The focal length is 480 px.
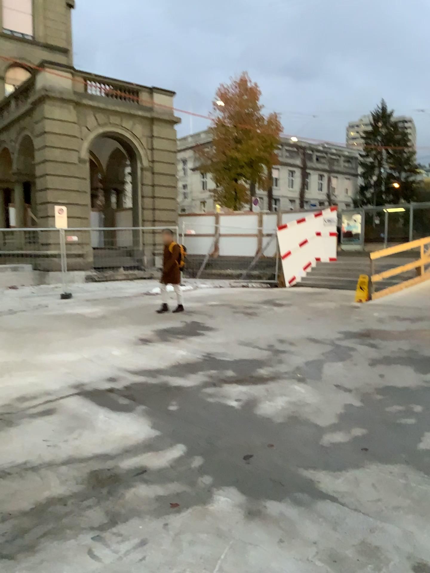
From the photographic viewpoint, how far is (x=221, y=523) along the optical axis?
2.53 m

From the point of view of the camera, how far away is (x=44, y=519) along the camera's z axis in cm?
262

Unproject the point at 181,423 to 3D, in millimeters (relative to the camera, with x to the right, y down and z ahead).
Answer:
(-270, 1181, 3934)

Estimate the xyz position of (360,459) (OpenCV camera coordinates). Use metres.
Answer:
(0.98, 1.20, 3.19)

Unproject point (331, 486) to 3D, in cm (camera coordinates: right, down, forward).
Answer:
(70, 123, 285)

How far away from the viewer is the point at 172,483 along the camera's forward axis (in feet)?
9.66

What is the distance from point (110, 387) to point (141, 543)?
8.75 feet

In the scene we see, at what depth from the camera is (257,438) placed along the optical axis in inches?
141

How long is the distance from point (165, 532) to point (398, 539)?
1.17m

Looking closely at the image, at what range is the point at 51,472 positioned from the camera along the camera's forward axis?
3143 mm

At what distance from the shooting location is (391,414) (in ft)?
13.1

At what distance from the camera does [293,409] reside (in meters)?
4.17

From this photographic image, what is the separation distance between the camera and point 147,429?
3.81 m

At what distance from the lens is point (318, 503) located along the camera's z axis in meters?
2.67
